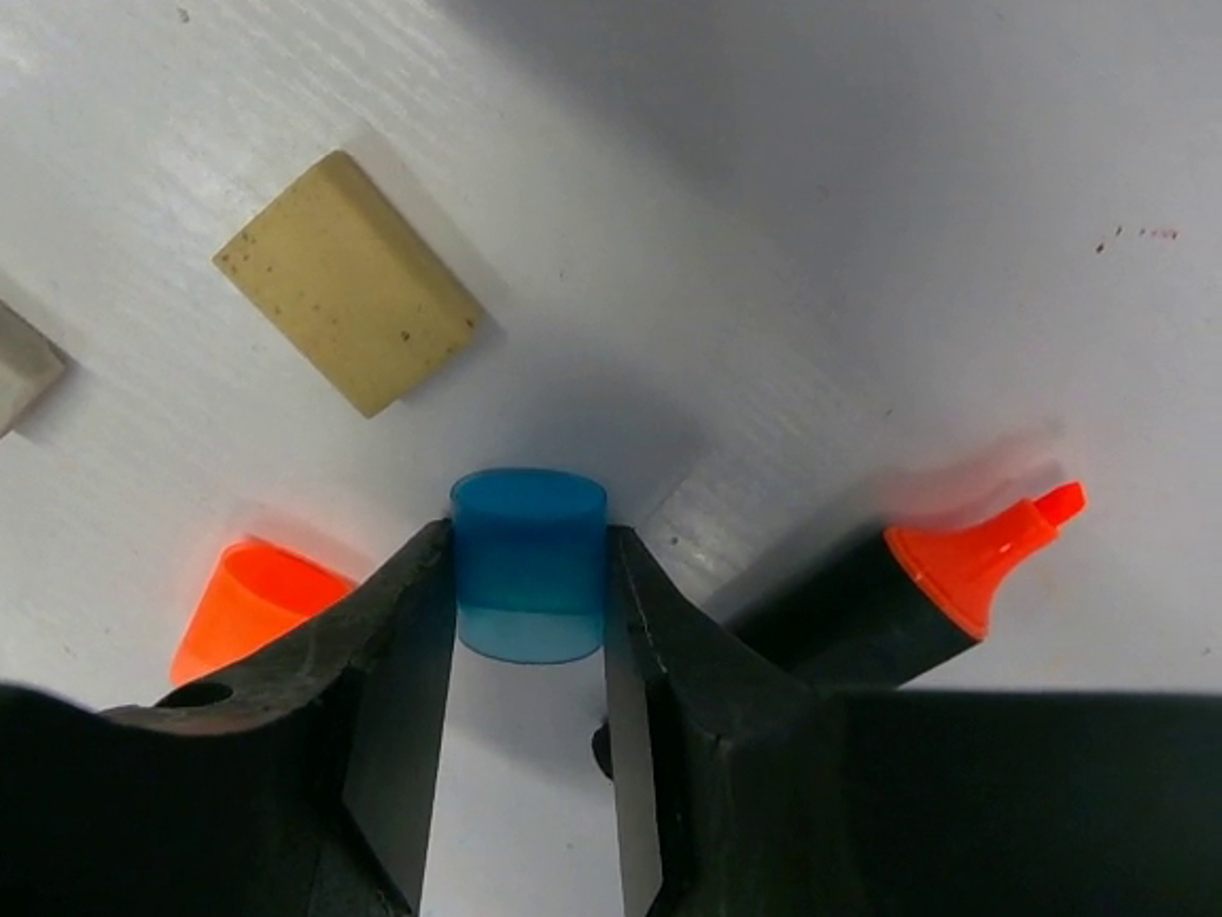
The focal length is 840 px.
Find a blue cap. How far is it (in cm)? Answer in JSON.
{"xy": [531, 544], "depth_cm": 13.4}
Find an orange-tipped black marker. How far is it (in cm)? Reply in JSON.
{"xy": [889, 612], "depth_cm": 13.9}
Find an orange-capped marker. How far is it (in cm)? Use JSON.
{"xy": [268, 591], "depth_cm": 14.7}
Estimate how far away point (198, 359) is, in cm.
13.6
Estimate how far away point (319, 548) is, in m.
0.154
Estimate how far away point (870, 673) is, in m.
0.145
